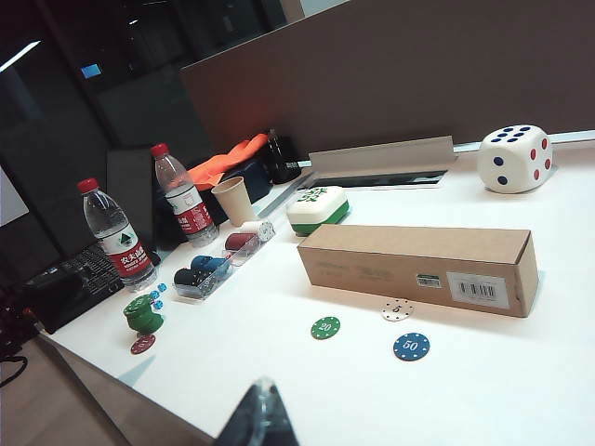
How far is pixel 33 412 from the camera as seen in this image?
5.918 ft

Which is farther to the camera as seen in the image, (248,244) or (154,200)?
(154,200)

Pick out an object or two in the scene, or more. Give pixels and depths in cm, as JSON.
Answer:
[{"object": "table", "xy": [521, 391], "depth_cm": 36.4}, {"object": "long brown cardboard box", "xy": [417, 265], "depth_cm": 48.2}, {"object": "white chip", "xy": [399, 308], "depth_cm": 50.8}]

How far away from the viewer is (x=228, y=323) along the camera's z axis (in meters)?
0.613

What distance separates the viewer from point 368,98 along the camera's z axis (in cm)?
89.7

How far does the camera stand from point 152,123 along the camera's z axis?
125.68 inches

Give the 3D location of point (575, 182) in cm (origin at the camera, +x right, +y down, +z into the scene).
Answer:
(39.5, -5.7, 61.6)

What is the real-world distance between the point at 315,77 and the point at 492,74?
37.2 cm

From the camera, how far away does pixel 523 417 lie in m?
0.343

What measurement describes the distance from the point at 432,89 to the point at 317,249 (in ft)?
1.419

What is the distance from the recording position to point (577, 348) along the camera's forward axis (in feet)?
1.249

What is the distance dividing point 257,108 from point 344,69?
294mm

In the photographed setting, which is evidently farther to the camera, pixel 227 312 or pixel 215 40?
pixel 215 40

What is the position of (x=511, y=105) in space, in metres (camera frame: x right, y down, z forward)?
(0.365, -0.203, 0.743)

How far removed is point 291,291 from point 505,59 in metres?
0.520

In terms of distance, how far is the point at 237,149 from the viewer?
1128 millimetres

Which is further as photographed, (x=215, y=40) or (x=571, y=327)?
(x=215, y=40)

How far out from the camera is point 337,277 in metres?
0.580
